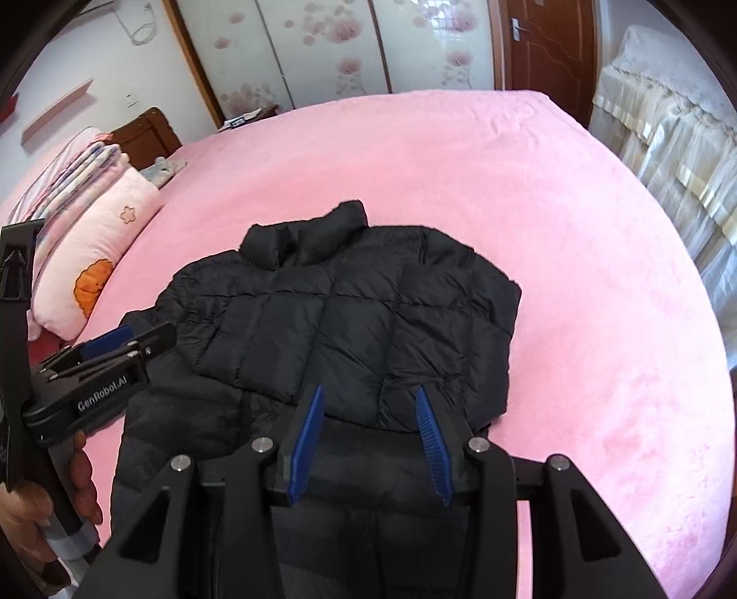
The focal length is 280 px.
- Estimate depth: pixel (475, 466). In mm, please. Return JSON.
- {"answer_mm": 69}
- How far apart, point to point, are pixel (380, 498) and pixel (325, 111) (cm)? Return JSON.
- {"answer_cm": 124.8}
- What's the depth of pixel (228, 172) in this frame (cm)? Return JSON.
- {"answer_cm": 75.3}
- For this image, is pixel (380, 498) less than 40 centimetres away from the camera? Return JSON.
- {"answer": true}
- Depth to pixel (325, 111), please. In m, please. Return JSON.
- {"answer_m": 0.926}
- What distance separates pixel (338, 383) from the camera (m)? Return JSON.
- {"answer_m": 0.255}
